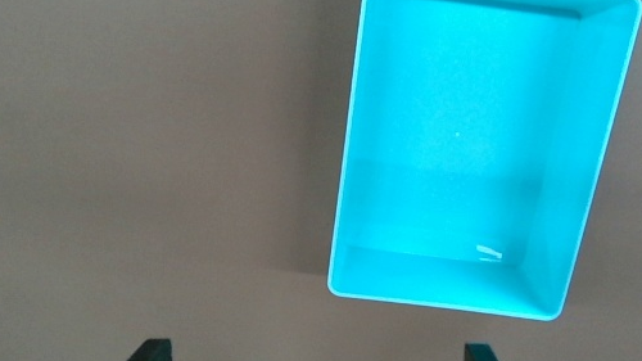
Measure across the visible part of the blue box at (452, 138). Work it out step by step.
Real span ~ 26.1 cm
Edges: (347, 125), (602, 157)
Apparent span = sqrt((602 - 347)**2 + (157 - 125)**2) = 257 px
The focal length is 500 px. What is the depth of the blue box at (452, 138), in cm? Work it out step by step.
Distance from the camera = focal length * real span / apparent span = 500 * 26.1 / 257 = 50.8 cm
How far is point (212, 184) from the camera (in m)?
0.58
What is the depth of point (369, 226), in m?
0.59
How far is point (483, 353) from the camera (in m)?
0.14
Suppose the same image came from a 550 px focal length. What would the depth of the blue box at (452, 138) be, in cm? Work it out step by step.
Distance from the camera = focal length * real span / apparent span = 550 * 26.1 / 257 = 55.9 cm
